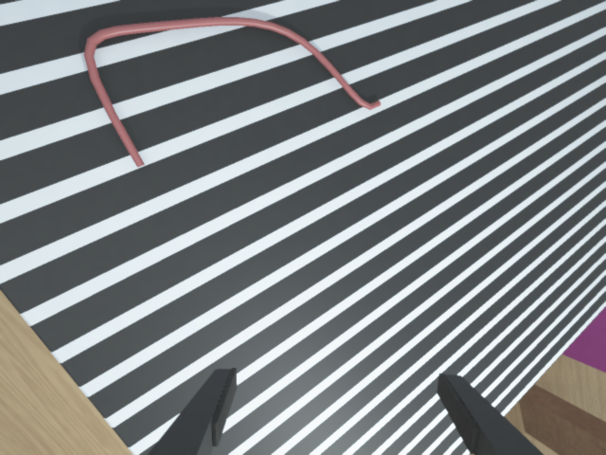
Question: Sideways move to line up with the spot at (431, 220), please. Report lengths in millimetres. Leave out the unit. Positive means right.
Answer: +129

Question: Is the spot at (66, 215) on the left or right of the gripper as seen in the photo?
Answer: left

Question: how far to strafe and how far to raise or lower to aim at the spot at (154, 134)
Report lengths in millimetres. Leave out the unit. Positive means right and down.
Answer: [-120, -88]

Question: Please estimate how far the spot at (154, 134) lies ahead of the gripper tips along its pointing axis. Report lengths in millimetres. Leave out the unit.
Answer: 143

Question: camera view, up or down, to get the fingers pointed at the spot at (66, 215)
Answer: up

